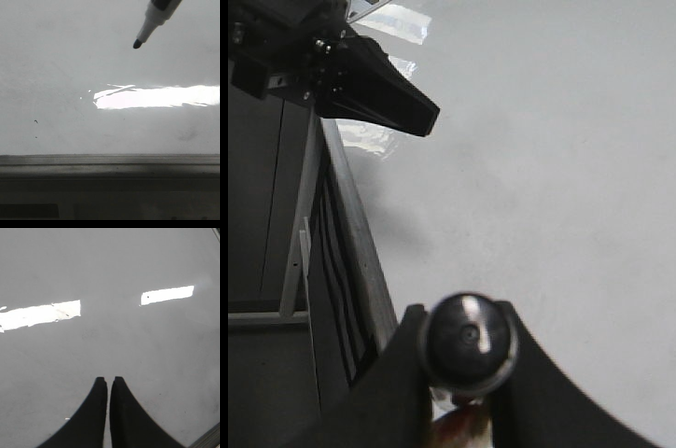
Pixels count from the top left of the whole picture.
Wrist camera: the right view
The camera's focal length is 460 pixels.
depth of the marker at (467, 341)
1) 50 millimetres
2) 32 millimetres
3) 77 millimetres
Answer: 3)
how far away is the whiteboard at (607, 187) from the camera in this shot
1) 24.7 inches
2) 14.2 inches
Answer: 2)
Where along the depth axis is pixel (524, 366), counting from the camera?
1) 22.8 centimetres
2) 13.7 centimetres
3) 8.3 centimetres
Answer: 3)
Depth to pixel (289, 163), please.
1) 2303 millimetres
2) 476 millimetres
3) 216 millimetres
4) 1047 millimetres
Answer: 4)
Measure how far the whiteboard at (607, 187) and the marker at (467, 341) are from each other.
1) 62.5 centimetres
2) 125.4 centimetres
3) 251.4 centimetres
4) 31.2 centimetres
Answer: 4)
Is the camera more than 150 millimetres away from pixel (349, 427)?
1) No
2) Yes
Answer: 1)
